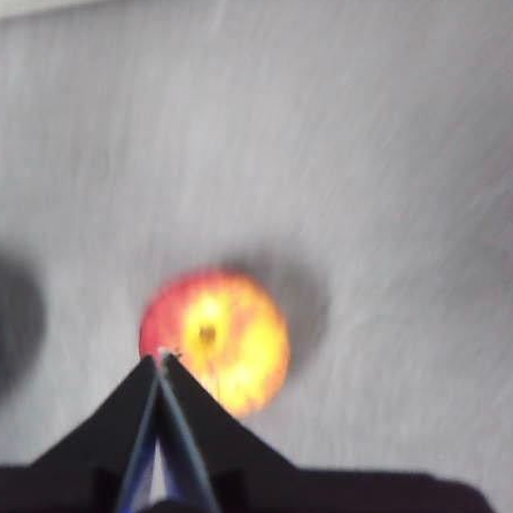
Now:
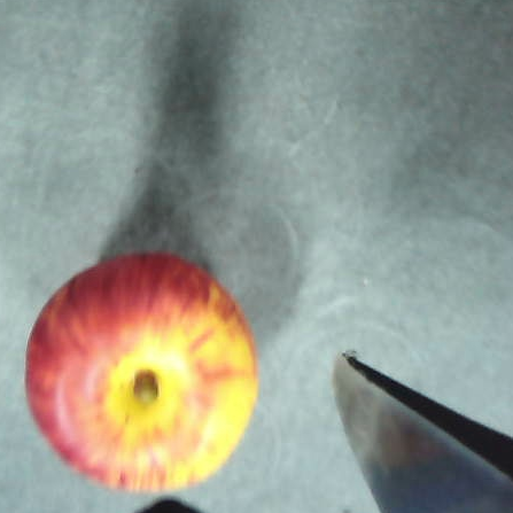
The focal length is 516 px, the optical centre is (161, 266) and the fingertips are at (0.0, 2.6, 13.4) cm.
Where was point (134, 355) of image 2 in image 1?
[197, 311]
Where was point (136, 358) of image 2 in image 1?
[198, 313]
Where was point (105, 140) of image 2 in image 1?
[195, 235]
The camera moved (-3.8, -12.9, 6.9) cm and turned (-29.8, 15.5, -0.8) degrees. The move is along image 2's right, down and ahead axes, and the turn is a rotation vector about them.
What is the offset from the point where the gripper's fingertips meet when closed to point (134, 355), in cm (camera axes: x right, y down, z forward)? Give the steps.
Match in image 1: (197, 311)
Lens distortion: small
Corrected for the turn = (197, 311) rotated by (29.8, -15.5, 0.8) degrees = (50, 23)
Disparity in y = 23 - 355 = -332 px
Pixels from centre = 23 - 266 = -243 px
Depth = (focal length · move down - pixels from centre · move ahead) / disparity = (516 · (-12.9) - (-243) · 6.9) / (-332) = (-6656.4 - (-1676.7)) / (-332) = -4979.7 / (-332) = 15.0 cm
Right of the camera = (x - centre x) · depth / focal length = (134 - 161) · 15.0 / 516 = -0.8 cm
Down from the camera = (y - centre y) · depth / focal length = (355 - 266) · 15.0 / 516 = 2.6 cm
Offset = (right, down, depth) - fingertips = (-0.8, 2.6, 15.0) - (0.0, 2.6, 13.4) = (-0.8, 0.0, 1.6) cm
Between the fingers? no
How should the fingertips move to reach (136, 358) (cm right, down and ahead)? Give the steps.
Match in image 1: (198, 313)
Lens distortion: small
Corrected for the turn = (198, 313) rotated by (29.8, -15.5, 0.8) degrees = (52, 26)
Disparity in y = 26 - 358 = -332 px
Pixels from centre = 26 - 266 = -240 px
Depth = (focal length · move down - pixels from centre · move ahead) / disparity = (516 · (-12.9) - (-240) · 6.9) / (-332) = (-6656.4 - (-1656)) / (-332) = -5000.4 / (-332) = 15.1 cm
Right of the camera = (x - centre x) · depth / focal length = (136 - 161) · 15.1 / 516 = -0.7 cm
Down from the camera = (y - centre y) · depth / focal length = (358 - 266) · 15.1 / 516 = 2.7 cm
Offset = (right, down, depth) - fingertips = (-0.7, 2.7, 15.1) - (0.0, 2.6, 13.4) = (-0.7, 0.1, 1.7) cm
Between the fingers? no
